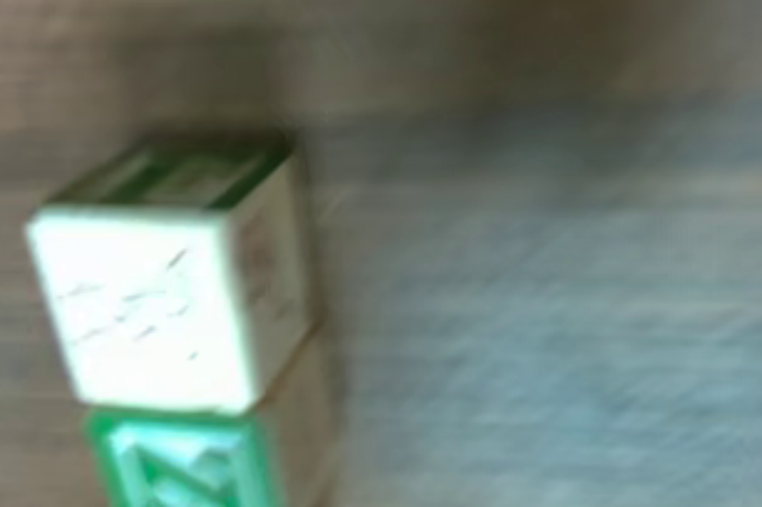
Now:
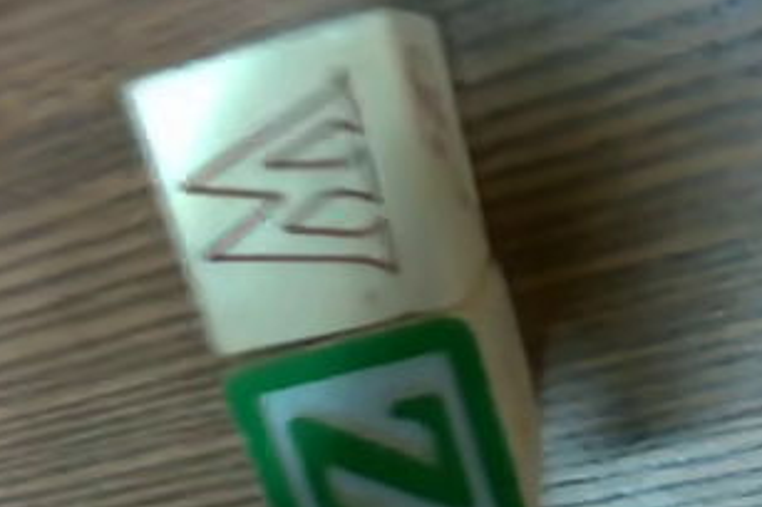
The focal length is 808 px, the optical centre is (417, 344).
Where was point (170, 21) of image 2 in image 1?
[81, 92]
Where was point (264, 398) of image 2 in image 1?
[110, 434]
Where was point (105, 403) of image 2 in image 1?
[10, 348]
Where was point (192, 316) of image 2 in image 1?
hidden
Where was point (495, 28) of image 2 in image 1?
[338, 170]
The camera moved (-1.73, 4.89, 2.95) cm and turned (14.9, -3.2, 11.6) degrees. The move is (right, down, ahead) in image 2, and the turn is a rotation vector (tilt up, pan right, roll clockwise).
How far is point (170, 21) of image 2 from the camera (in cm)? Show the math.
In image 1: (81, 92)
Lens distortion: small
Corrected for the turn = (81, 92) rotated by (-14.9, 3.2, -11.6) degrees = (123, 375)
Disparity in y = 375 - 21 = 354 px
Pixels from centre = 375 - 344 = 31 px
Depth = (focal length * move down - pixels from centre * move ahead) / disparity = (808 * 4.89 - 31 * 2.95) / 354 = (3951.12 - 91.45) / 354 = 3859.67 / 354 = 10.9 cm
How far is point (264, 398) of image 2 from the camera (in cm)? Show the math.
In image 1: (110, 434)
Lens distortion: small
Corrected for the turn = (110, 434) rotated by (-14.9, 3.2, -11.6) degrees = (187, 714)
Disparity in y = 714 - 398 = 316 px
Pixels from centre = 714 - 344 = 370 px
Depth = (focal length * move down - pixels from centre * move ahead) / disparity = (808 * 4.89 - 370 * 2.95) / 316 = (3951.12 - 1091.5) / 316 = 2859.62 / 316 = 9.0 cm
